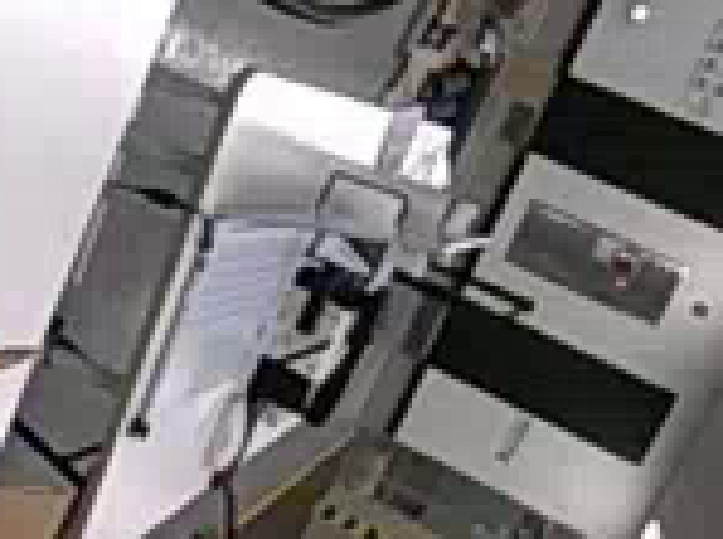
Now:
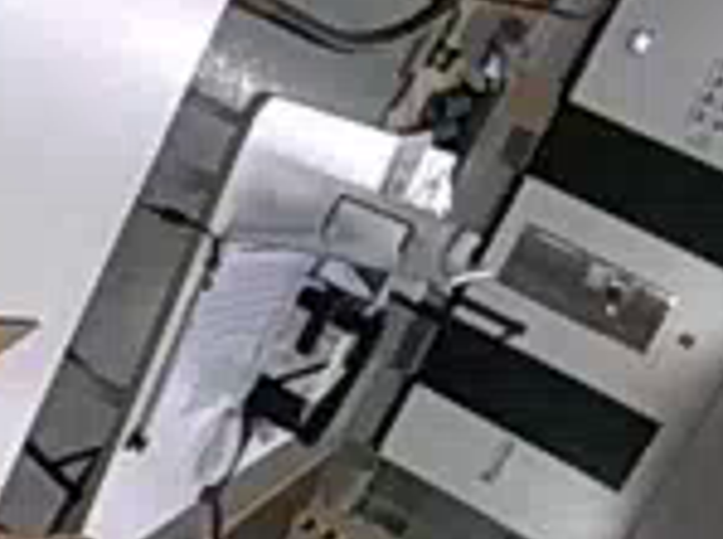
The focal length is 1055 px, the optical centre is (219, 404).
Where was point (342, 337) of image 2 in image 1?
[342, 315]
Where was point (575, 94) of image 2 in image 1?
[574, 68]
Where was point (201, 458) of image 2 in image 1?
[208, 443]
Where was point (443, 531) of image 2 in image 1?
[463, 513]
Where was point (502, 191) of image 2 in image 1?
[505, 170]
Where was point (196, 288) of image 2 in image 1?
[190, 271]
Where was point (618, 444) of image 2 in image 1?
[635, 418]
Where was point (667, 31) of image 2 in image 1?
[664, 0]
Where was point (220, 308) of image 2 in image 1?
[216, 289]
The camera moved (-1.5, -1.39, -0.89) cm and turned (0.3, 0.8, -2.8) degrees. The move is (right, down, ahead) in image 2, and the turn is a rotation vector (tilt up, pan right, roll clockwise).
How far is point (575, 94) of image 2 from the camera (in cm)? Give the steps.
Same point in image 1: (574, 68)
Lens distortion: small
With the camera's turn undone = (574, 68) rotated by (-0.3, -0.8, 2.8) degrees = (573, 93)
Parallax in x = 573 - 575 = -2 px, too small to triangulate
Depth ≈ 932.6 cm
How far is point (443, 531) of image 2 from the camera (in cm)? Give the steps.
Same point in image 1: (463, 513)
Lens distortion: small
With the camera's turn undone = (463, 513) rotated by (-0.3, -0.8, 2.8) degrees = (442, 530)
Parallax in x = 442 - 443 = -1 px, too small to triangulate
Depth ≈ 969.3 cm
